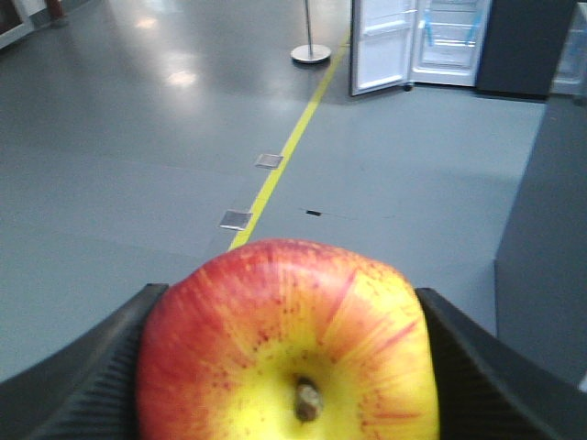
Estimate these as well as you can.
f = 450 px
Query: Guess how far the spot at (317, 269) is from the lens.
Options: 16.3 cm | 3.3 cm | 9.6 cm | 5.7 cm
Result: 9.6 cm
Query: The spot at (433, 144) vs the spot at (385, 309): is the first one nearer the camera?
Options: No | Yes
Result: No
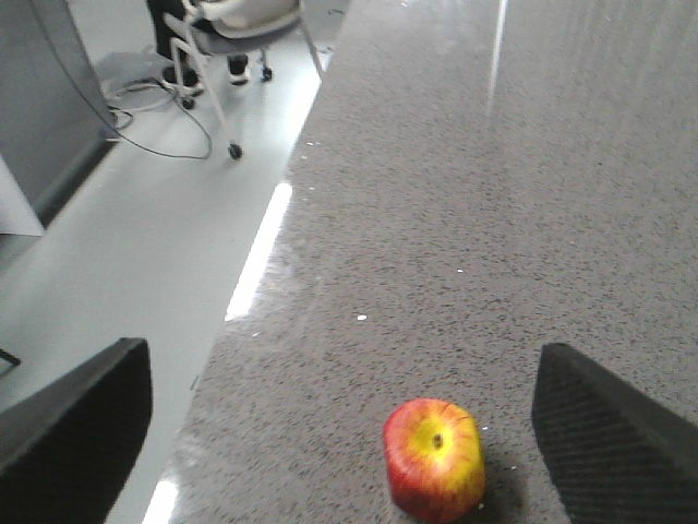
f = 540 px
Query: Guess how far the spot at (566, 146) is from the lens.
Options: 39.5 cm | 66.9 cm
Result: 66.9 cm
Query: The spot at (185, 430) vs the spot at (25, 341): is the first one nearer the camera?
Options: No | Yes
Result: Yes
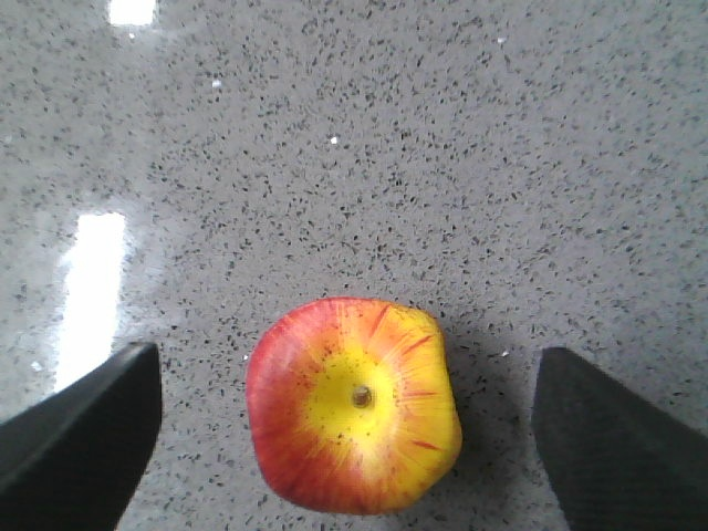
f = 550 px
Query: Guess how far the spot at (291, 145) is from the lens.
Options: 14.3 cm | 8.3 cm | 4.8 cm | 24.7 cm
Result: 24.7 cm
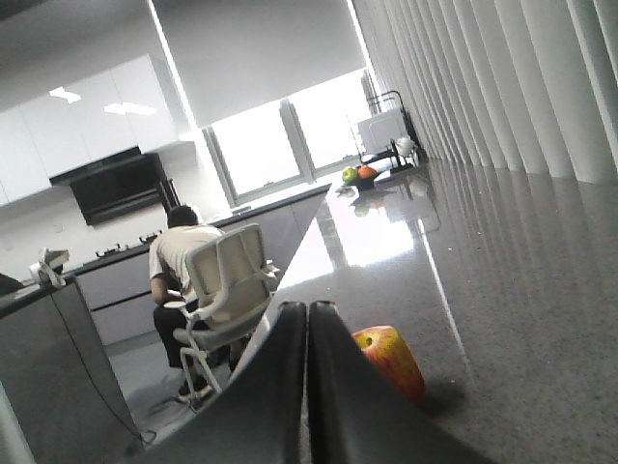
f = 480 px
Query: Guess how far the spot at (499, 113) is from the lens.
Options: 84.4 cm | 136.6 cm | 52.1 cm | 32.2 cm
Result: 136.6 cm
